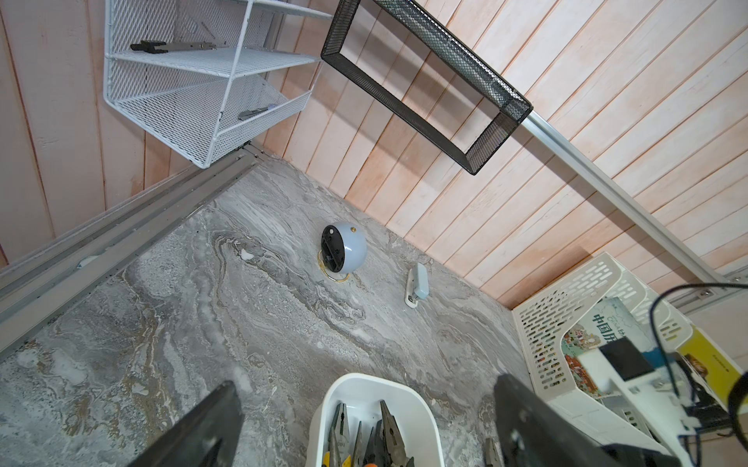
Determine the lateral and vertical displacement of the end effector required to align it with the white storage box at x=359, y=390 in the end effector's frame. Left: 1.0cm; down: 22.5cm
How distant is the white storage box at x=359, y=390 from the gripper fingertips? About 27.3cm
